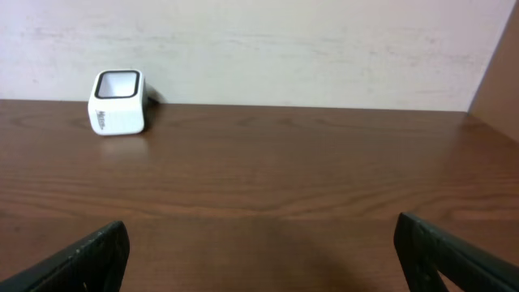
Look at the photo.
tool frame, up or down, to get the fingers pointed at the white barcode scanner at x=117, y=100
Down
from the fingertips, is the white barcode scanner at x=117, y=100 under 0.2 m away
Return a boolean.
False
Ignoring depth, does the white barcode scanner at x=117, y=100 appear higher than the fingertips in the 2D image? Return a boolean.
True
